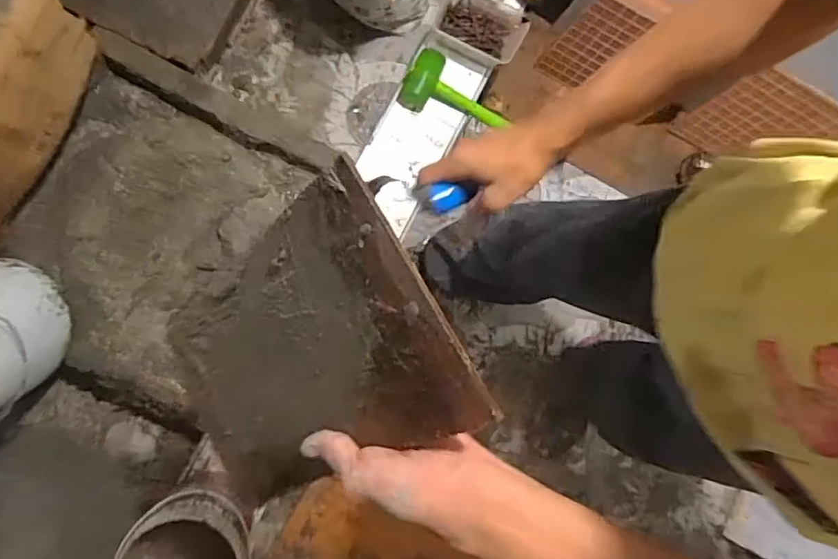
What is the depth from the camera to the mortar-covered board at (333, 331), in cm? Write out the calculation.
Opposite edges: (339, 157), (487, 425)
True size across the view: about 25.4 cm
Size in the image = sqrt((487 - 339)^2 + (425 - 157)^2) = 306 px
Focal length: about 550 px
Distance from the camera = focal length * true size / size in the image = 550 * 25.4 / 306 = 45.7 cm
